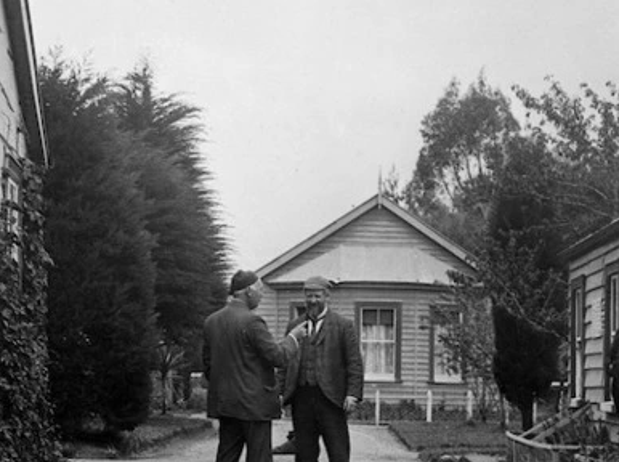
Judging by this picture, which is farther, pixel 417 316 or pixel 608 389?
pixel 417 316

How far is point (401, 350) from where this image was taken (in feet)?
130

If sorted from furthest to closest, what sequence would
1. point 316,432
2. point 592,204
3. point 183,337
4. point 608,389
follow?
point 183,337 → point 592,204 → point 608,389 → point 316,432

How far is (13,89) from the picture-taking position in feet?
58.6

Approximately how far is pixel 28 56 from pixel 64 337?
6245 mm

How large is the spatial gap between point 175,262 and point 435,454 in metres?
15.6

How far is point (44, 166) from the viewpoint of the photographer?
20.3 m

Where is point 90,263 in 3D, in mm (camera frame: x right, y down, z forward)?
(-3322, 499, 22904)

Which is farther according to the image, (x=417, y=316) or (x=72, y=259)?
(x=417, y=316)

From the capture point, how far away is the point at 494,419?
3774 cm

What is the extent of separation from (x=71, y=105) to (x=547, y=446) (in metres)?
10.9

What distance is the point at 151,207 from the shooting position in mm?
26970

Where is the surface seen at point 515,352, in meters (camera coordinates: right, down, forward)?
(3.72, 2.18, 27.33)

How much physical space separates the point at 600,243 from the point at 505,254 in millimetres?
8689

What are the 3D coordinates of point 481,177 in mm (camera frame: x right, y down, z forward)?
(7031, -2188, 61969)

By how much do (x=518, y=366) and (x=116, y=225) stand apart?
825 cm

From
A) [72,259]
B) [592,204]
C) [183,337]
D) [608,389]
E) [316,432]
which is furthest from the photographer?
[183,337]

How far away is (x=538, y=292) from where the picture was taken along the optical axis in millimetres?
26562

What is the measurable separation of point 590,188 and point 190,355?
20.2m

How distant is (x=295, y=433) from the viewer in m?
13.0

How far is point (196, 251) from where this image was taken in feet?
123

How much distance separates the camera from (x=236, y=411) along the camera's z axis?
11718mm

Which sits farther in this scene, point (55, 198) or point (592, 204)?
point (592, 204)
